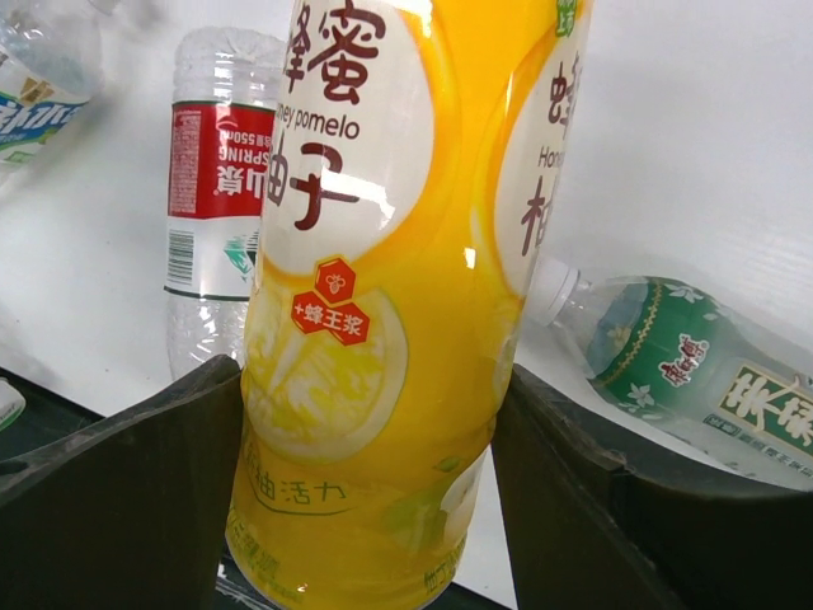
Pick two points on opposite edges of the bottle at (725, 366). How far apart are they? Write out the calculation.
Actual span: about 5.8 cm
Endpoints: (685, 442), (749, 322)
Span in pixels = sqrt((749 - 685)^2 + (442 - 322)^2) = 136 px
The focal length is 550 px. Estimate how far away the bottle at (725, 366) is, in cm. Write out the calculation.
Depth = focal length * actual span / span in pixels = 550 * 5.8 / 136 = 23.5 cm
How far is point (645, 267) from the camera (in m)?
0.28
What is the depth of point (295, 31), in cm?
9.5
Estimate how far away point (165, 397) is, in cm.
10.6
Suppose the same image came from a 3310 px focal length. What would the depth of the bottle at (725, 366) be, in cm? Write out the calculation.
Depth = focal length * actual span / span in pixels = 3310 * 5.8 / 136 = 141.2 cm
